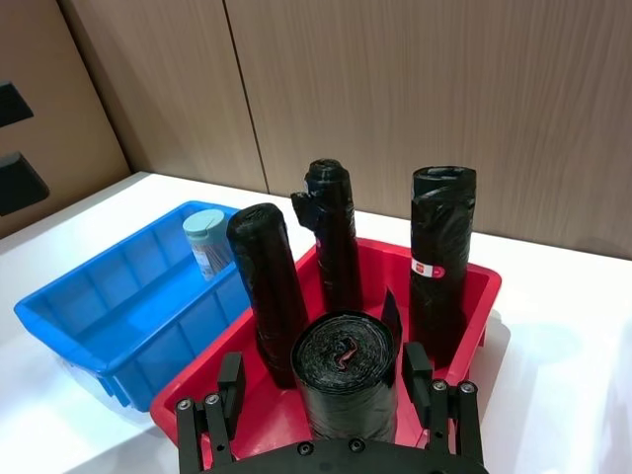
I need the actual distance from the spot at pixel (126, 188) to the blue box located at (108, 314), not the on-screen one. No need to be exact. approx. 425 millimeters
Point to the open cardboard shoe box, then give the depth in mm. no open cardboard shoe box visible
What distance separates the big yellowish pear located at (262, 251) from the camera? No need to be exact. not in the image
